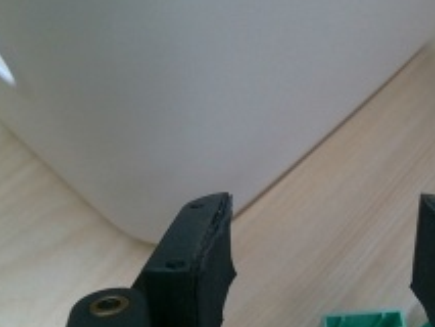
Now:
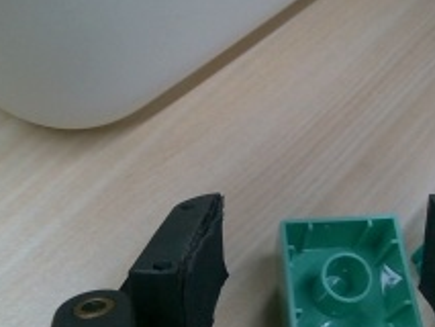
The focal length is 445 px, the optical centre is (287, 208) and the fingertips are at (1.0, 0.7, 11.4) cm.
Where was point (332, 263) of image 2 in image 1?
out of view
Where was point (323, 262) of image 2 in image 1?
out of view
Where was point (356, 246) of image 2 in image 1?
out of view
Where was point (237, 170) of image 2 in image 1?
[287, 270]
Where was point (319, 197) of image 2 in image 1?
[346, 289]
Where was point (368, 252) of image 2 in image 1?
out of view
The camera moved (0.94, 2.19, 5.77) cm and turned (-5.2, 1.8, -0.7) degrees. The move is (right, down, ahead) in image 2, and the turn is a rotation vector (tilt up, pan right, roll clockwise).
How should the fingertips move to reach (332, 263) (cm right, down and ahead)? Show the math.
Same point in image 1: out of view, so can't triangulate
Estimated depth ~ 10.2 cm
Right of the camera = (x - centre x) * depth / focal length = (332 - 287) * 10.2 / 445 = 1.0 cm
Down from the camera = (y - centre y) * depth / focal length = (263 - 208) * 10.2 / 445 = 1.3 cm
Offset = (right, down, depth) - fingertips = (1.0, 1.3, 10.2) - (1.0, 0.7, 11.4) = (0.0, 0.6, -1.2) cm
Between the fingers? yes
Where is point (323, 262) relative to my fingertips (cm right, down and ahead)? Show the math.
Same point in image 1: out of view, so can't triangulate
Estimated depth ~ 11.0 cm
Right of the camera = (x - centre x) * depth / focal length = (323 - 287) * 11.0 / 445 = 0.9 cm
Down from the camera = (y - centre y) * depth / focal length = (262 - 208) * 11.0 / 445 = 1.3 cm
Offset = (right, down, depth) - fingertips = (0.9, 1.3, 11.0) - (1.0, 0.7, 11.4) = (-0.1, 0.6, -0.4) cm
Between the fingers? yes
